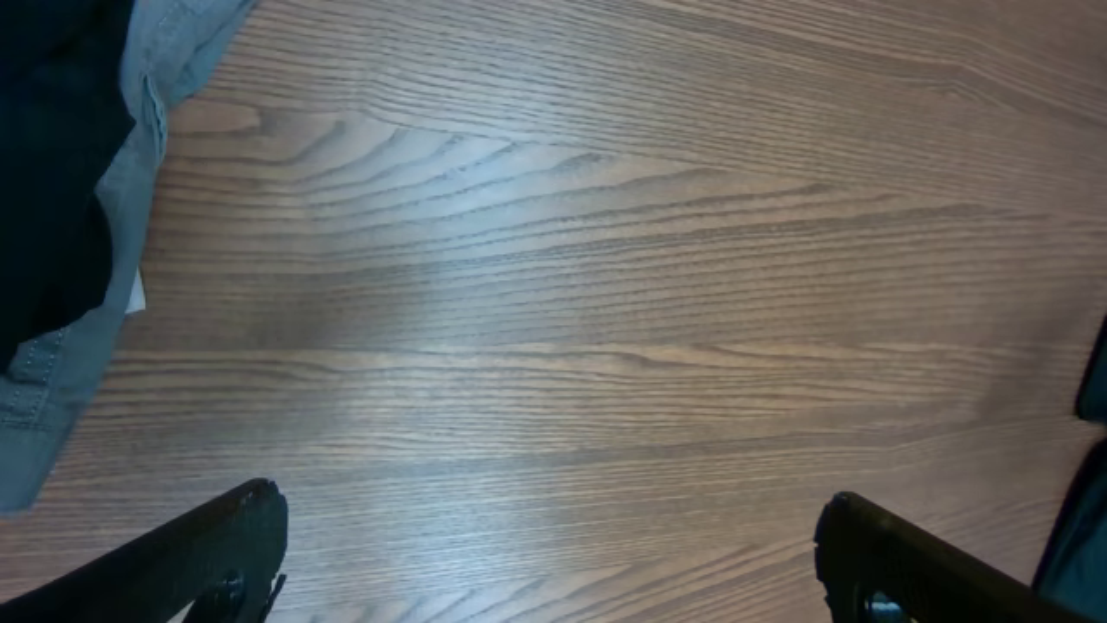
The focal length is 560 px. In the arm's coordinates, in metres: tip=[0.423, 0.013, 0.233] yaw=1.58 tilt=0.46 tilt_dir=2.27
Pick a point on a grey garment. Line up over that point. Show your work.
Grey garment: pixel (153, 111)
Going straight down, the gripper lands at: (401, 305)
Error right in the picture ≈ -0.098 m
Error up in the picture ≈ 0.090 m
Picture right, in the arm's axes = (cos(yaw), sin(yaw)) = (cos(1.58), sin(1.58)) = (-0.009, 1.000)
Picture up, in the arm's axes = (-sin(yaw), cos(yaw)) = (-1.000, -0.009)
Move = error right × picture right + error up × picture up = -0.098 × (-0.009, 1.000) + 0.090 × (-1.000, -0.009) = (-0.089, -0.099) m
Target = tip + move = (0.423, 0.013) + (-0.089, -0.099) = (0.334, -0.086) m
Distance to move = √((-0.089)² + (-0.099)²) = 0.133 m
Lined up before moving (within 0.02 m)? 0.133 ≥ 0.02, so no
